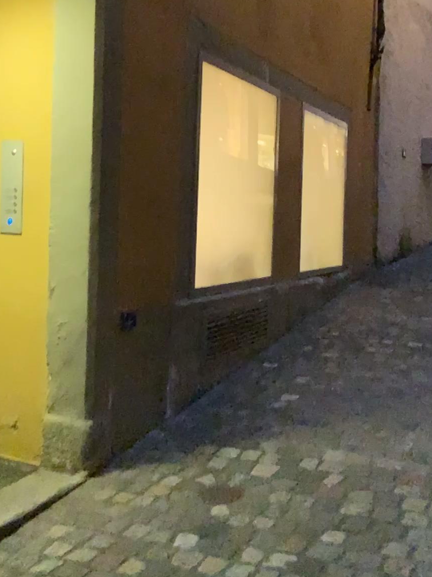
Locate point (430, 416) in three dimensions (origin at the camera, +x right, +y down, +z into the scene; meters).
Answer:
(0.96, 0.57, 3.55)

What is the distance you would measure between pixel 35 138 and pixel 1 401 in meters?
1.15

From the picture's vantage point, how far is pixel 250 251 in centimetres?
478

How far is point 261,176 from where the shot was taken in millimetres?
4855

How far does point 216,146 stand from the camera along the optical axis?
418 cm

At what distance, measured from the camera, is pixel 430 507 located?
8.90 ft

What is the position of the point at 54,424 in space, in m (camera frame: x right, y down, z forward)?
(-0.65, 0.55, 3.30)

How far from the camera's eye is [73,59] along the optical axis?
10.4ft

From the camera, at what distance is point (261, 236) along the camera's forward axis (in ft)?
16.3

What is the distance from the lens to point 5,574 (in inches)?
96.5

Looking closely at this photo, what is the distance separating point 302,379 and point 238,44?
73.2 inches

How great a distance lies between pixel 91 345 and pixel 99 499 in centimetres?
60

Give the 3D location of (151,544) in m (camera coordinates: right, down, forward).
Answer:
(-0.20, 0.81, 2.59)

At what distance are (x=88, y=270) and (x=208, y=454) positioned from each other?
35.3 inches

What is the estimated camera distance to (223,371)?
440 centimetres

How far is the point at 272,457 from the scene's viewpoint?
10.5 ft
